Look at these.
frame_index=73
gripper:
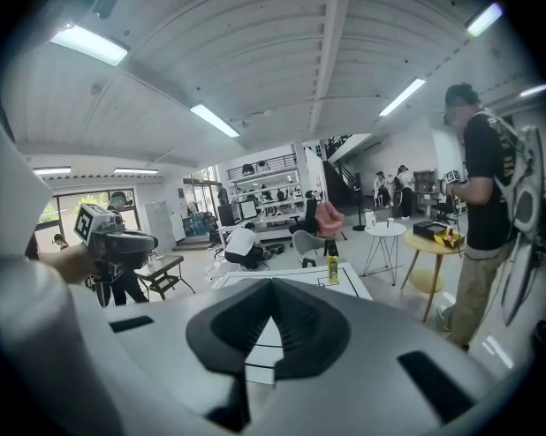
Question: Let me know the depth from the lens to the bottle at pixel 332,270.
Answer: 58cm

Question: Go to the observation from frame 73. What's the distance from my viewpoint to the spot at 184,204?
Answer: 542cm

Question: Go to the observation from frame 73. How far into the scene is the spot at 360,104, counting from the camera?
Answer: 198cm

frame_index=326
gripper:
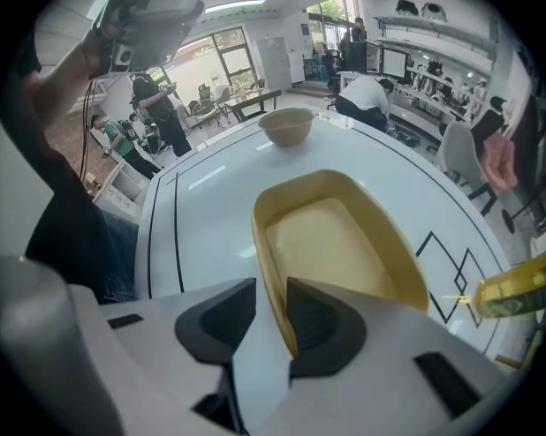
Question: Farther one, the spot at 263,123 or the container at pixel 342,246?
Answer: The spot at 263,123

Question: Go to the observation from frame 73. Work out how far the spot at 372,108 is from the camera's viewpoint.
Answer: 205cm

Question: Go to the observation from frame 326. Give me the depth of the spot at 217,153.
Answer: 30cm

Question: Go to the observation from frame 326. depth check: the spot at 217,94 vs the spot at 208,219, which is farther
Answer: The spot at 217,94

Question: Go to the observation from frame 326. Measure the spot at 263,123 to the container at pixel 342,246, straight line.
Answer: 27cm

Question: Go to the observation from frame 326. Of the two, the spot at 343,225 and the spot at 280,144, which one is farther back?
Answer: The spot at 280,144

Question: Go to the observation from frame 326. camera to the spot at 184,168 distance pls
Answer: 31cm

